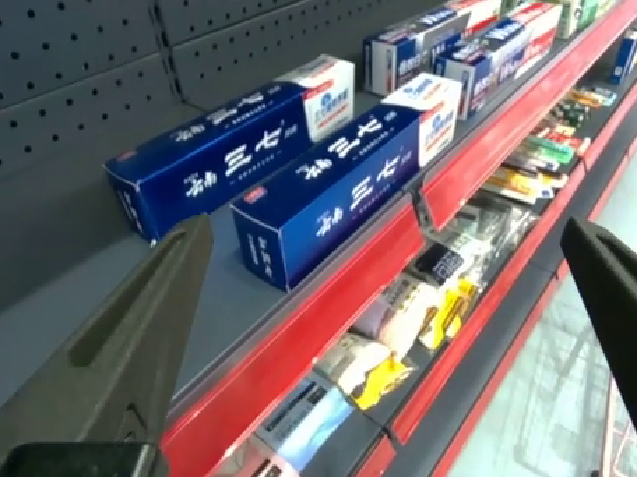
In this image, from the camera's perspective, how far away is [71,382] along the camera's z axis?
0.268 ft

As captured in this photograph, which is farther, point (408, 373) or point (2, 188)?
point (408, 373)

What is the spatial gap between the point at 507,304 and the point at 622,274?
1224 millimetres

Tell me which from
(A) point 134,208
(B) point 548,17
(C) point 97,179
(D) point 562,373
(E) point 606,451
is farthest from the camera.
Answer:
(D) point 562,373

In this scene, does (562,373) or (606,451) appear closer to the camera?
(606,451)

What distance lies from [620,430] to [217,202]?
47.67 inches

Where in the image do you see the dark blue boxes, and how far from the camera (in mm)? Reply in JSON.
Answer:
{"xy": [328, 194], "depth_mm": 290}

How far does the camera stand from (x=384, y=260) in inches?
13.65

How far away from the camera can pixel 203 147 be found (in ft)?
1.124

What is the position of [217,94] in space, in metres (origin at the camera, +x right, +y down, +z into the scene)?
(-0.117, -0.169, 0.561)

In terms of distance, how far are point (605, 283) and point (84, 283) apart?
0.321 m

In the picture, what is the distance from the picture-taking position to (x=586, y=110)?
1.247m

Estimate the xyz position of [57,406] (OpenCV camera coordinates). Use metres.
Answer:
(-0.042, 0.027, 0.077)

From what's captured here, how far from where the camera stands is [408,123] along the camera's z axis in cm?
34.0

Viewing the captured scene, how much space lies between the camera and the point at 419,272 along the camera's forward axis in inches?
29.44

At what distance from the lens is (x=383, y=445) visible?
2.133ft

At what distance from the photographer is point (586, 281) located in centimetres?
11.7

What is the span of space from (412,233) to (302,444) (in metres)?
0.389
